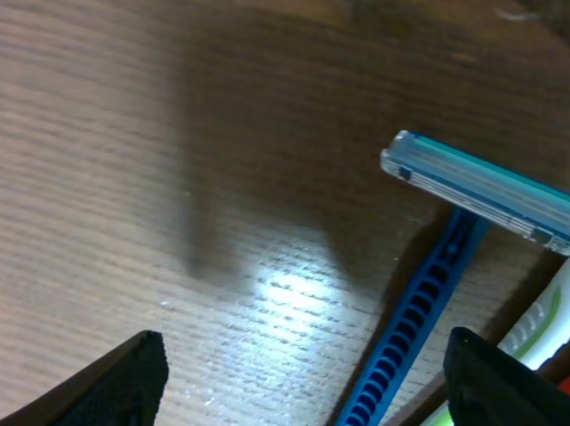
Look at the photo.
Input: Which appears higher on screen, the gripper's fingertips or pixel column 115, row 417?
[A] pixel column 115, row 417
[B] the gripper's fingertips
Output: B
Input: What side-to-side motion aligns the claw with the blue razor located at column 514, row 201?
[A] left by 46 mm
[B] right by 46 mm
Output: B
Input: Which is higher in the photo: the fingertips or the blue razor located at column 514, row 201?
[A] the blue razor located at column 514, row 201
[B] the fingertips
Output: A
